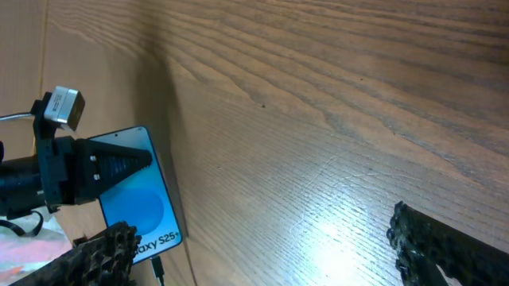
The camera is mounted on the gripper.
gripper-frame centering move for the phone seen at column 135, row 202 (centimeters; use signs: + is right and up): -13.8, -11.9
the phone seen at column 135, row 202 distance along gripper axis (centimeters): 17.2
